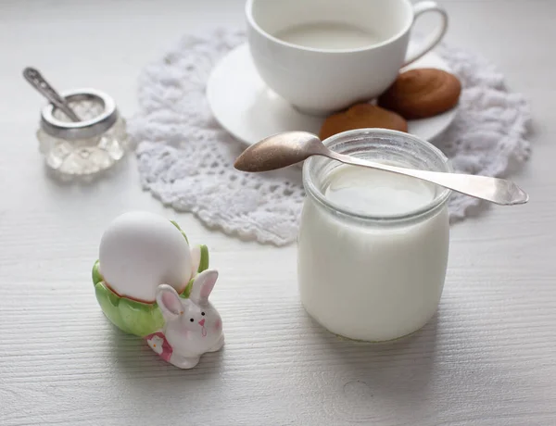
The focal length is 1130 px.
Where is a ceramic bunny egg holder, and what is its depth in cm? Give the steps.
Pixel: (157, 287)
Opposite edges: (115, 219), (200, 356)
Size in the image = √((200 − 115)² + (356 − 219)²) = 161 px
Physical size ≈ 7.7 cm
Distance from the camera = focal length × physical size / size in the image = 1130 × 7.7 / 161 = 54.0 cm
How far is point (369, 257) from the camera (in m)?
0.53
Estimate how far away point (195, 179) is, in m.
0.67
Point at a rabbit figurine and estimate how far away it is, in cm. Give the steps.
Pixel: (188, 323)
Opposite edges: (176, 366), (203, 271)
Size in the image = √((203 − 176)² + (366 − 271)²) = 99 px
Physical size ≈ 4.7 cm
Distance from the camera = focal length × physical size / size in the image = 1130 × 4.7 / 99 = 53.6 cm
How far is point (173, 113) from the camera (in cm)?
72.5
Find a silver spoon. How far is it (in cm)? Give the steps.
Pixel: (311, 145)
Opposite edges: (247, 148), (528, 195)
Size in the image = √((528 − 247)² + (195 − 148)²) = 285 px
Physical size ≈ 13.6 cm
Distance from the camera = focal length × physical size / size in the image = 1130 × 13.6 / 285 = 53.9 cm
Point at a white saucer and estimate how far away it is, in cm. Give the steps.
Pixel: (273, 110)
Opposite edges: (207, 95), (455, 114)
Size in the image = √((455 − 207)² + (114 − 95)²) = 249 px
Physical size ≈ 15.8 cm
Distance from the camera = focal length × physical size / size in the image = 1130 × 15.8 / 249 = 71.7 cm
